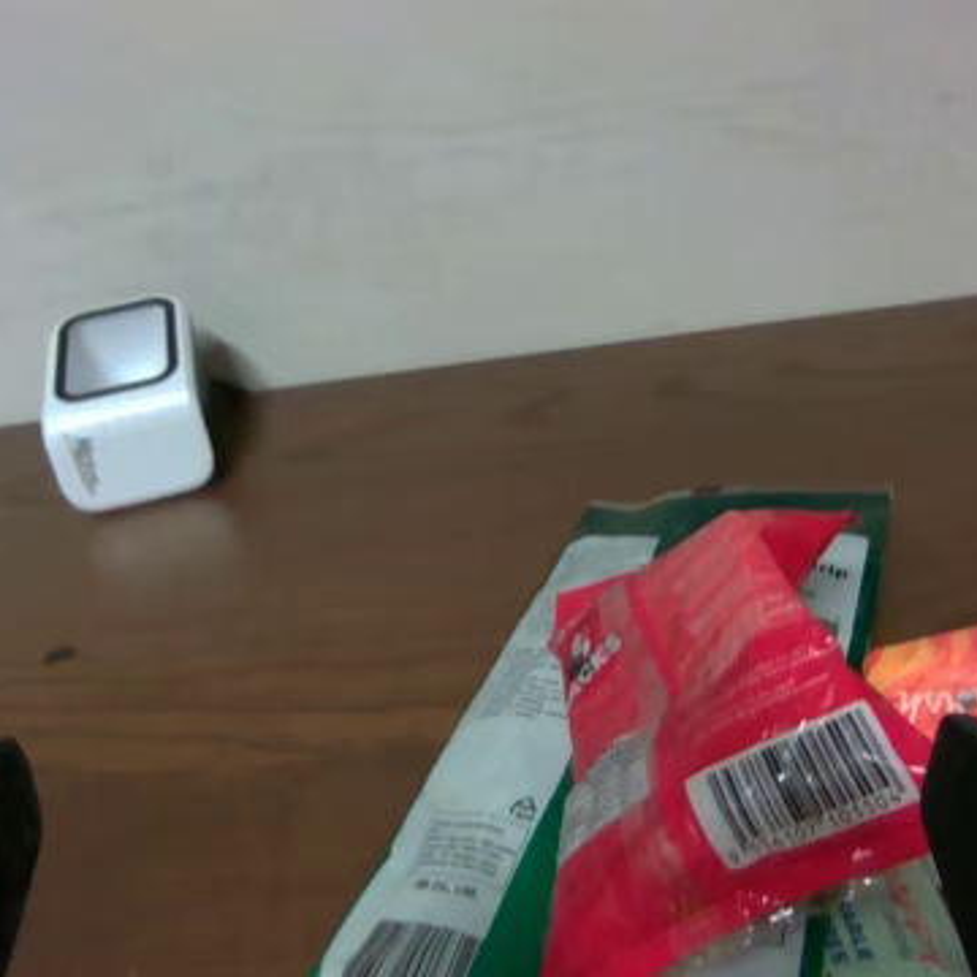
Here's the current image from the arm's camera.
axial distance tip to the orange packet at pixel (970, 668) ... 15.0 cm
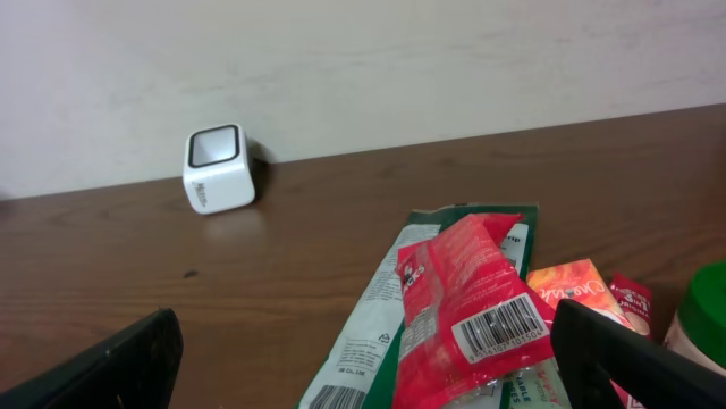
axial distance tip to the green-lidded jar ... 7.4 cm
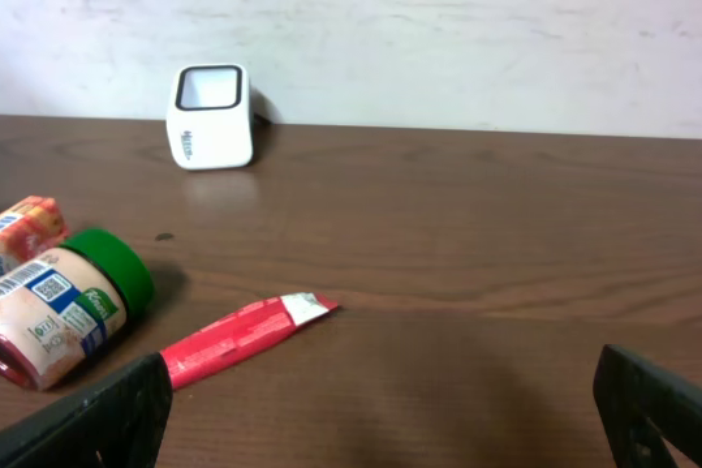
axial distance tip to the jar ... 11.9 cm
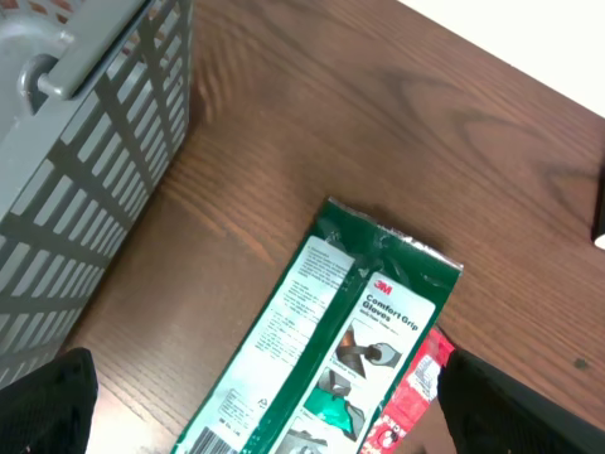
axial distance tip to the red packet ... 18.8 cm
